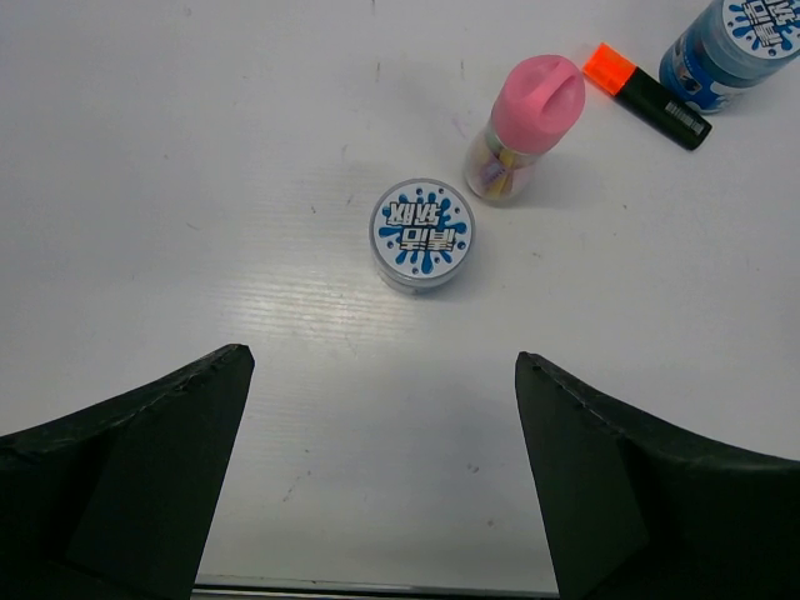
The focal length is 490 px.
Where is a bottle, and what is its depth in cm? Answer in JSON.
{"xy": [540, 100], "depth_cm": 23.4}
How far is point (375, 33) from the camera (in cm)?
37.3
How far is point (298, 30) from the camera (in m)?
0.372
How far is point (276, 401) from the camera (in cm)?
34.7
